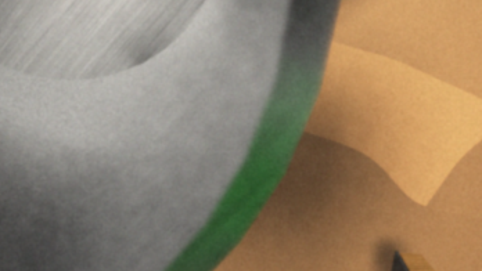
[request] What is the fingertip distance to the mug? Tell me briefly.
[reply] Distance from the fingertips to the mug: 6.3cm.
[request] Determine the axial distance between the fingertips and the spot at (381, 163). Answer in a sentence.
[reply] The spot at (381, 163) lies ahead of the gripper tips, along the gripper axis, by 1.5cm.
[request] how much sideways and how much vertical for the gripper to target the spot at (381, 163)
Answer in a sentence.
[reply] In the wrist camera view, aligning the jaws with the spot at (381, 163) takes a move of 4.4cm to the right and 1.8cm up.
